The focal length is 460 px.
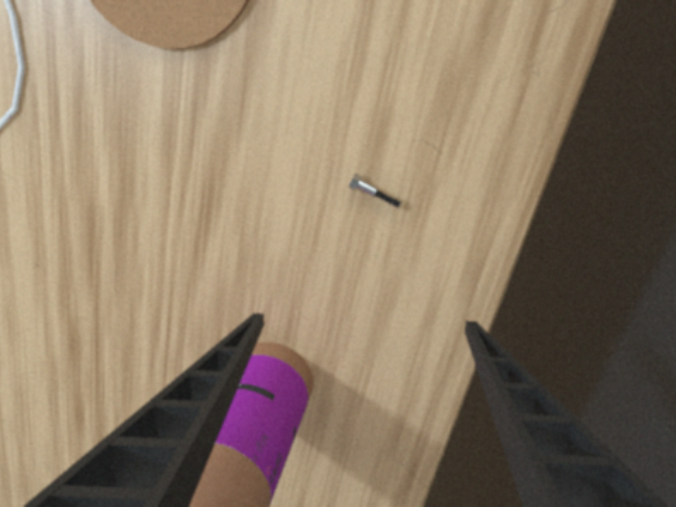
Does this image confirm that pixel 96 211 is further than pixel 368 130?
Yes

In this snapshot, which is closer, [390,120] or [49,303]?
[390,120]

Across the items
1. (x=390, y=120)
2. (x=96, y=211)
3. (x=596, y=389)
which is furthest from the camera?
(x=596, y=389)

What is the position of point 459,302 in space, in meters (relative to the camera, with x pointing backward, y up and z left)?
(-0.264, -0.028, -0.071)

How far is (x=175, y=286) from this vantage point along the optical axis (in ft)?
0.97

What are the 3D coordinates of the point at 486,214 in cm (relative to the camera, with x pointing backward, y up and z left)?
(-24.4, 2.1, -8.0)

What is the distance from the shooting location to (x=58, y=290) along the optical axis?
1.027ft

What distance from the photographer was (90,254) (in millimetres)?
298

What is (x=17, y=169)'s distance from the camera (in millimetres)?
287

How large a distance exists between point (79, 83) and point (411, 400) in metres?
0.27

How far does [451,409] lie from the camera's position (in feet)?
0.95

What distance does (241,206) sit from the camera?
0.880 feet

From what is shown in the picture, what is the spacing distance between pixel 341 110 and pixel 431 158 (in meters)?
0.05

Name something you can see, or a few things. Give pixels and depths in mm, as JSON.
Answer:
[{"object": "bolt", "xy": [372, 190], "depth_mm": 245}, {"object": "bottle", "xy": [258, 430], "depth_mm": 231}]

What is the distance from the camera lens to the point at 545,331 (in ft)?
1.78

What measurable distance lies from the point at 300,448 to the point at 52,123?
0.838 ft

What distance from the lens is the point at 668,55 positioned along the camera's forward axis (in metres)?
0.42

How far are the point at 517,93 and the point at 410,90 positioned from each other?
0.170ft
